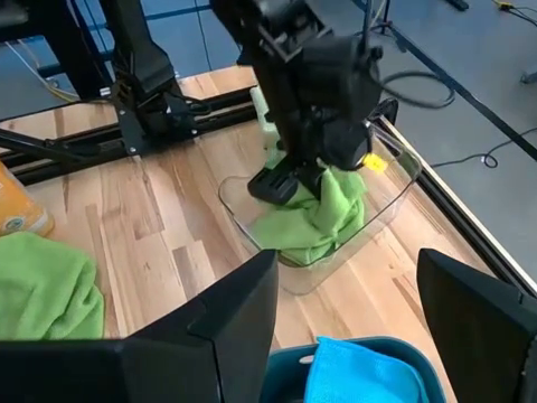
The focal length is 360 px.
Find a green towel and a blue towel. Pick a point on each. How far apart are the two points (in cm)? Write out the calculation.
Green towel: pixel (27, 296), depth: about 45.3 cm
Blue towel: pixel (355, 374), depth: about 33.9 cm
Offset across the image: about 40.4 cm
Depth offset = 45.3 - 33.9 = 11.4 cm
Distance = sqrt(offset across the image^2 + depth offset^2) = sqrt(40.4^2 + 11.4^2) = 42.0 cm
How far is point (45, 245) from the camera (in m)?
0.49
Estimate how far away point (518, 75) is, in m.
2.35
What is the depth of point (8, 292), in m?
0.46
